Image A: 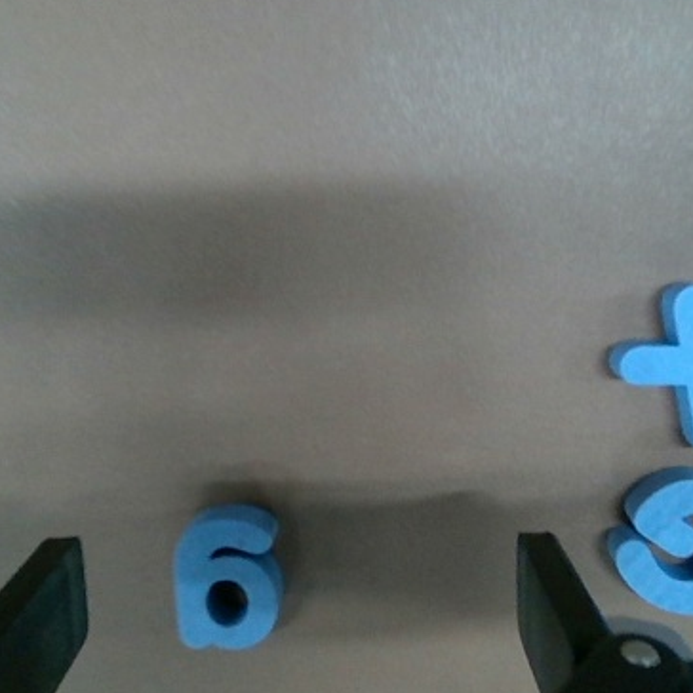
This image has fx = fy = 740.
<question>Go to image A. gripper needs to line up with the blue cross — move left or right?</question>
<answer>right</answer>
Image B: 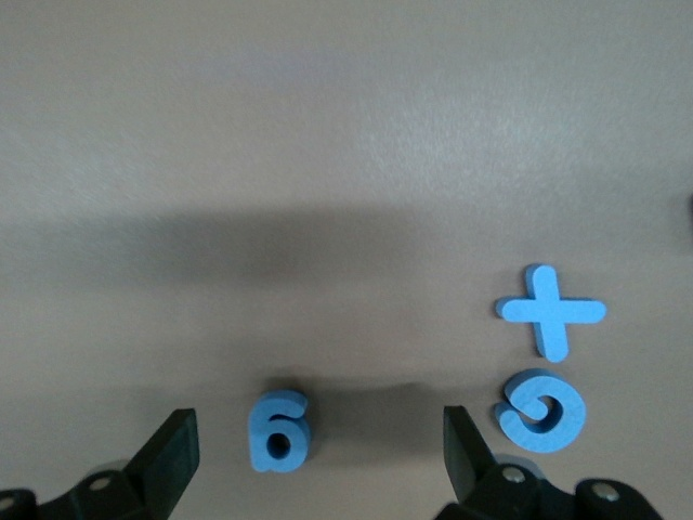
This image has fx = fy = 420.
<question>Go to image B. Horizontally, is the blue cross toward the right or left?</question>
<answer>right</answer>
